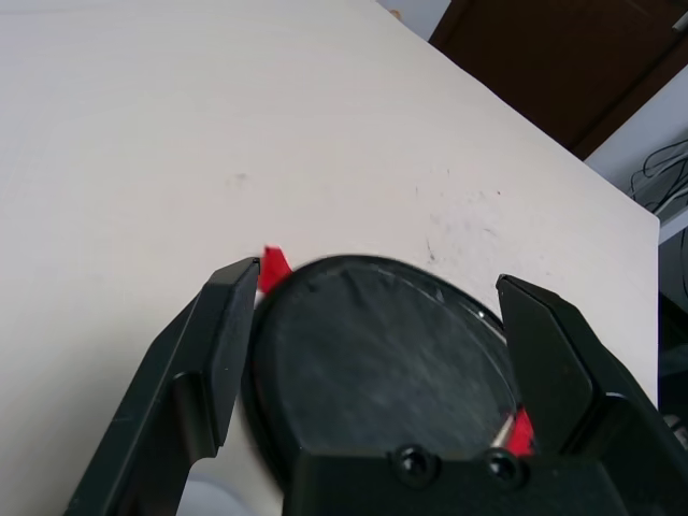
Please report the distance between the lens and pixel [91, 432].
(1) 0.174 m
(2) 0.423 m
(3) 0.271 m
(1) 0.174 m
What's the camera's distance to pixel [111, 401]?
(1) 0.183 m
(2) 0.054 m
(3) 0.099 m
(1) 0.183 m
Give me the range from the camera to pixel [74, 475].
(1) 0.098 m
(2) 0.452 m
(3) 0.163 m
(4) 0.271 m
(3) 0.163 m
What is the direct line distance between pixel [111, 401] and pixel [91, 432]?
0.014 m
